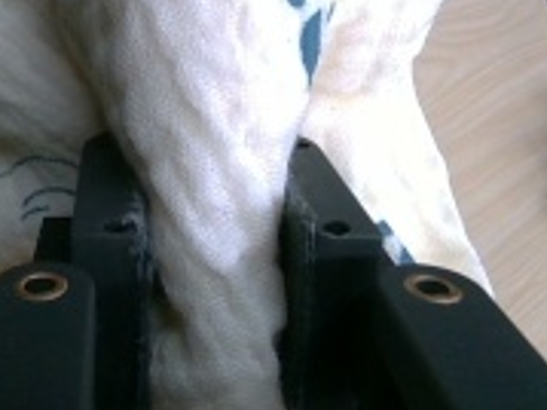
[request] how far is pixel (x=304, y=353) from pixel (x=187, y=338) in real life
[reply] about 1.5cm
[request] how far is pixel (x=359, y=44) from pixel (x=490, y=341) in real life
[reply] about 4.8cm
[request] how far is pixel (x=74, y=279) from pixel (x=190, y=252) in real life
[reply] about 1.8cm
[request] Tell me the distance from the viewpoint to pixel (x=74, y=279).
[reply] about 7.0cm
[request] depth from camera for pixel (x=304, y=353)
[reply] about 8.5cm
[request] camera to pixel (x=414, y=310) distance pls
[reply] about 7.4cm
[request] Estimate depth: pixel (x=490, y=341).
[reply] about 7.1cm
